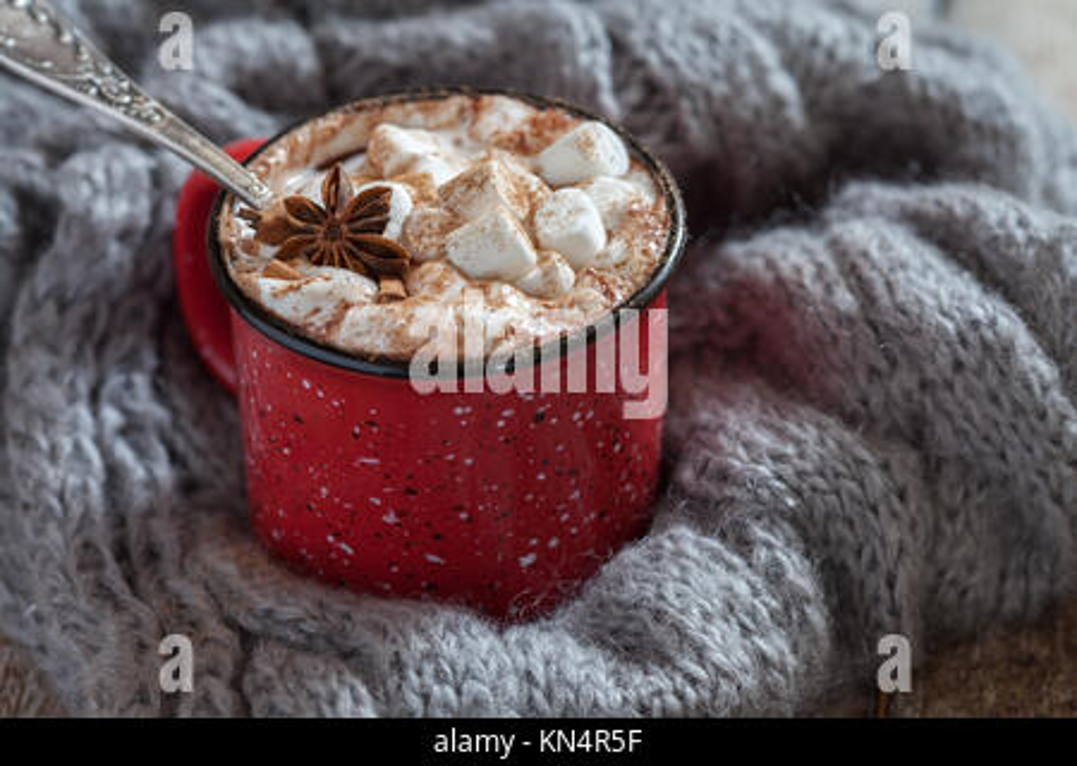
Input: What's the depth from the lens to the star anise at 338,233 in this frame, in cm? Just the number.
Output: 35.2
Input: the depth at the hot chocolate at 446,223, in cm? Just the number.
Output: 35.5
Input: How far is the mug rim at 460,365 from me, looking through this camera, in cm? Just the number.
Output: 33.1
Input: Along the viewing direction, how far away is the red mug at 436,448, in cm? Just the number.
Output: 34.7
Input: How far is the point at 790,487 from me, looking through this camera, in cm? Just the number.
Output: 37.7
